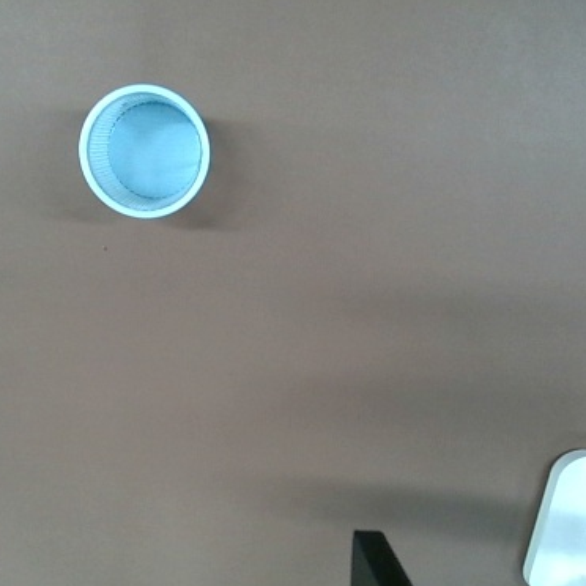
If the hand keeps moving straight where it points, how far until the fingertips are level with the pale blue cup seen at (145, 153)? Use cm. about 37.0 cm
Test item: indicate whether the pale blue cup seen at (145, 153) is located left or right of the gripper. left
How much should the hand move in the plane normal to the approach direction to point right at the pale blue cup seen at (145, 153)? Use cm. left 4.8 cm; up 16.1 cm
